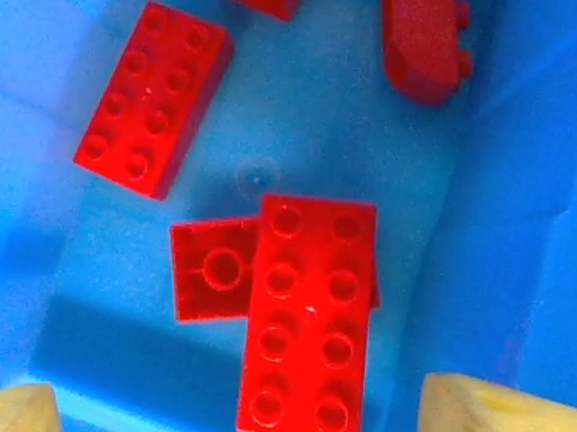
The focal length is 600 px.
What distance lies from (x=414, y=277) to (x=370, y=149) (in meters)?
0.05

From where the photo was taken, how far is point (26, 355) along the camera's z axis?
0.21 m

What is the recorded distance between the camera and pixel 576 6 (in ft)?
0.41

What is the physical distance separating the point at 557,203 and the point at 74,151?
0.506 ft

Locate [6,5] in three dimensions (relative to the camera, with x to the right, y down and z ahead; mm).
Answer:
(-73, -54, 145)

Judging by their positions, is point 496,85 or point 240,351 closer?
point 496,85

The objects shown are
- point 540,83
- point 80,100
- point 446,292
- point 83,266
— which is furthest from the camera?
point 83,266

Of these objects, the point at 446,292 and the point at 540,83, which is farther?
the point at 446,292

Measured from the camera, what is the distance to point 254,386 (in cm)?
17.2

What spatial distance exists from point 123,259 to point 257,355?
0.239 feet

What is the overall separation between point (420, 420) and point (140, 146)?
136mm

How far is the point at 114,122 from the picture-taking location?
20.1 centimetres

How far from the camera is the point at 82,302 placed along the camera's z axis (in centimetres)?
21.8

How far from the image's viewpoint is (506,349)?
110 mm

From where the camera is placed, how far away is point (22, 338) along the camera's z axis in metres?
0.21

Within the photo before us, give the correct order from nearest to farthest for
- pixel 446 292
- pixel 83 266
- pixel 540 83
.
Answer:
1. pixel 540 83
2. pixel 446 292
3. pixel 83 266

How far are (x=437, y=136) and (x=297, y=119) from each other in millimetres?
49

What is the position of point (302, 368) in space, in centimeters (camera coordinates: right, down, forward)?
(0.3, 4.2, 17.2)

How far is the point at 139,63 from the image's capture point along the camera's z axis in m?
0.20

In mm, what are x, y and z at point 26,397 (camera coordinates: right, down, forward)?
(-37, 26, 83)

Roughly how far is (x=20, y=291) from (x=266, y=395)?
9.1 cm

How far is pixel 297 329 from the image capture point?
174mm

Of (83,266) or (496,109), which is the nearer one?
(496,109)
